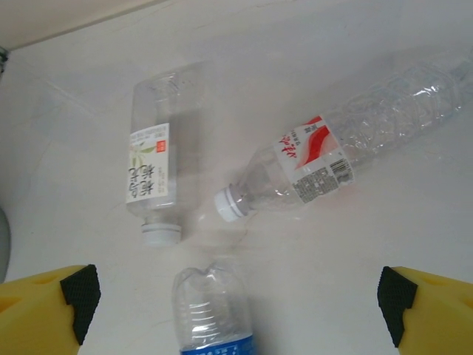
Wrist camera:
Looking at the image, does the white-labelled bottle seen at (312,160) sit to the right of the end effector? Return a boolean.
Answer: True
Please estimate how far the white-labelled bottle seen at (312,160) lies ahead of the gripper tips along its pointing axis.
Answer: I'd say 5.4 inches.
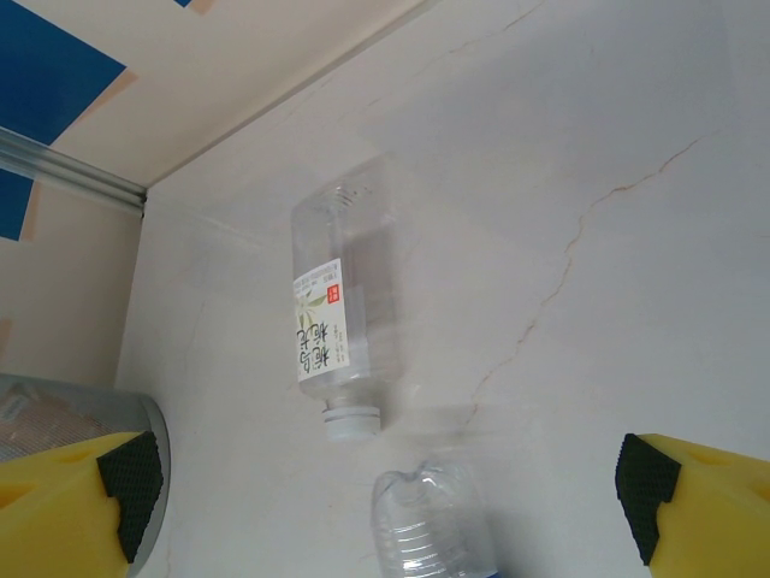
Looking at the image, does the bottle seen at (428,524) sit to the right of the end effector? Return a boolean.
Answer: True
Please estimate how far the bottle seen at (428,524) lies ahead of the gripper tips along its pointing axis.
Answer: I'd say 4.2 inches.
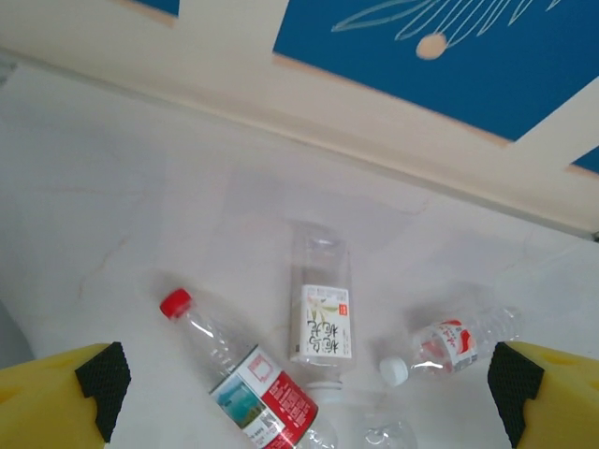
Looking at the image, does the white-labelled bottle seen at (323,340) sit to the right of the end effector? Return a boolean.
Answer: True
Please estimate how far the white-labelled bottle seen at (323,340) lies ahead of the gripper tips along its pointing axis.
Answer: I'd say 9.5 inches.
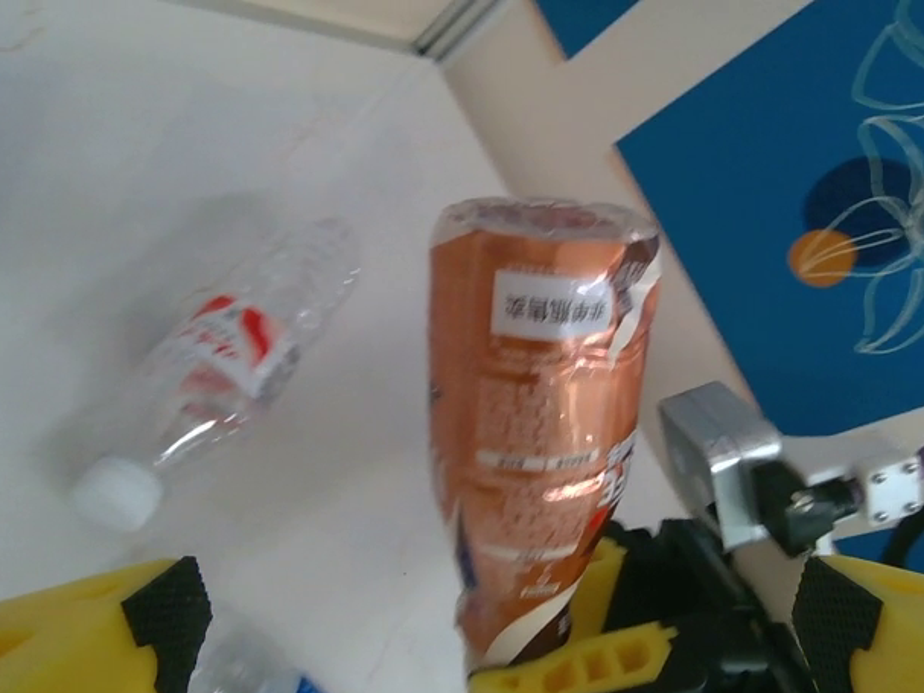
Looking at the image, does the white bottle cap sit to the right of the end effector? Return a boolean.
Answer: False
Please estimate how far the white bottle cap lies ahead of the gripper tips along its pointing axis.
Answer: I'd say 5.2 inches.
